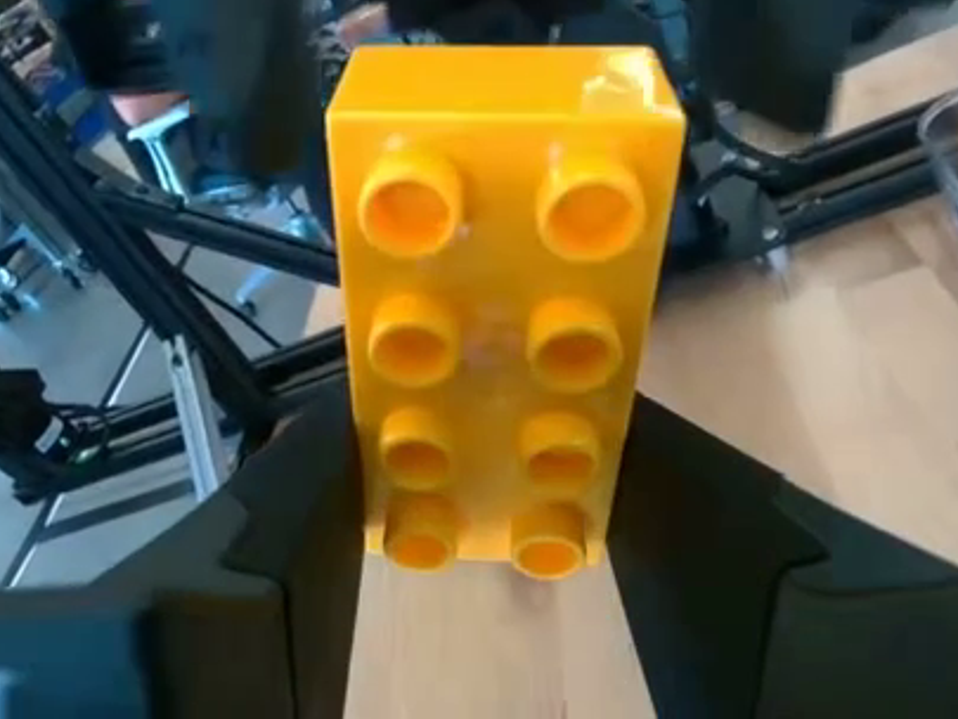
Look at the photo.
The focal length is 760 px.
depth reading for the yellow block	78 millimetres
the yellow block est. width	31 millimetres
